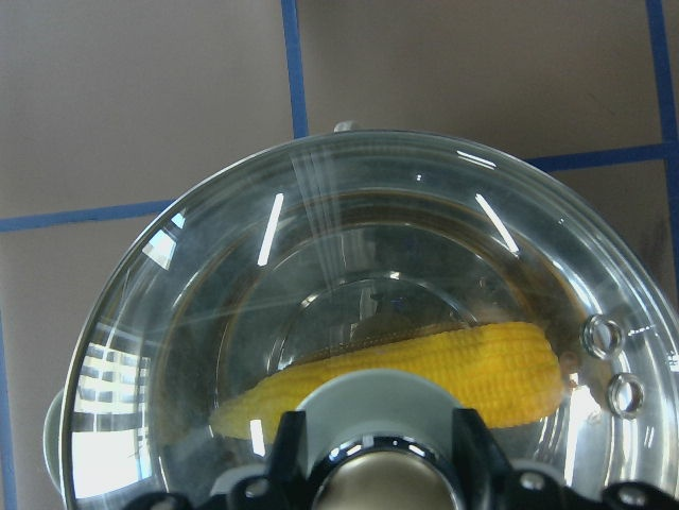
If I drew a straight line from point <365, 444> to point <313, 354>, how long would it be? [inches]
Answer:
5.8 inches
From the camera's point of view, is point <417, 383> more than 9 inches away? Answer yes or no.
Answer:
no
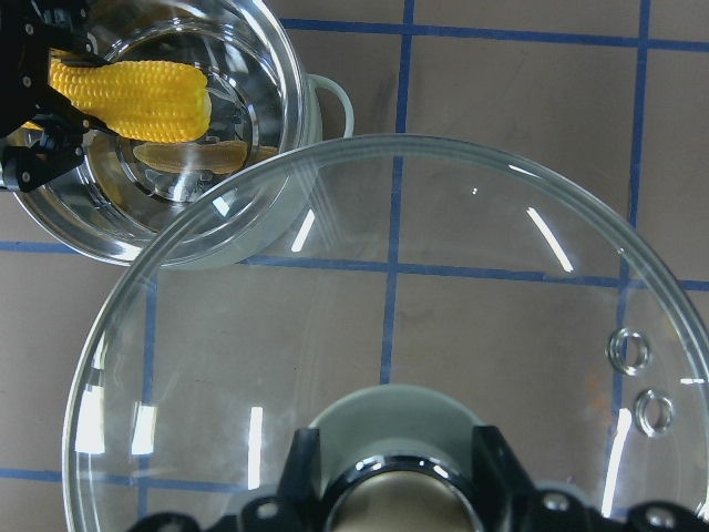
If I drew a straight line from point <117, 456> to point <17, 62>, how long would it be? [inches]
Answer:
8.0 inches
From the camera's point of view, is point <17, 62> more than 5 inches away? Answer yes or no.
Answer:
yes
